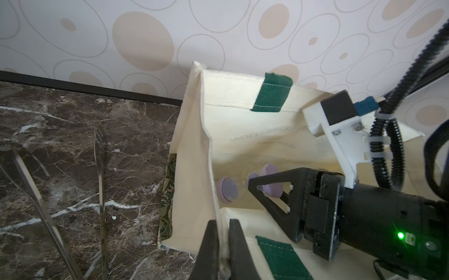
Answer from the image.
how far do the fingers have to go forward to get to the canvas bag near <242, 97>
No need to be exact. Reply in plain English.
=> 0.09 m ahead.
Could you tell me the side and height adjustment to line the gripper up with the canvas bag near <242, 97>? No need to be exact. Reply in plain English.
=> Go 0.02 m to the right and 0.05 m up.
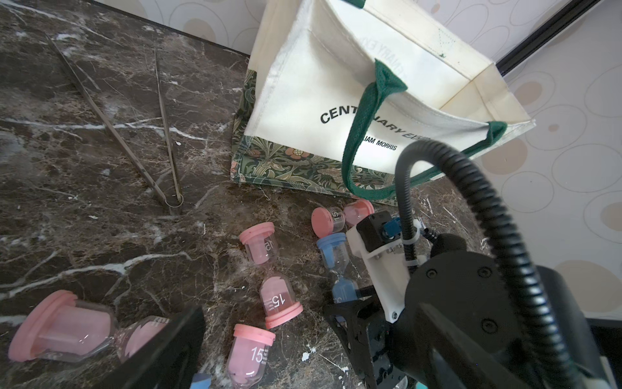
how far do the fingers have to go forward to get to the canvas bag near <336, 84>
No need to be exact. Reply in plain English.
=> 0.17 m ahead.
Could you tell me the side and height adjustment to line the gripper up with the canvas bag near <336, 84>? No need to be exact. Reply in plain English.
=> Go 0.03 m to the right and 0.08 m up.
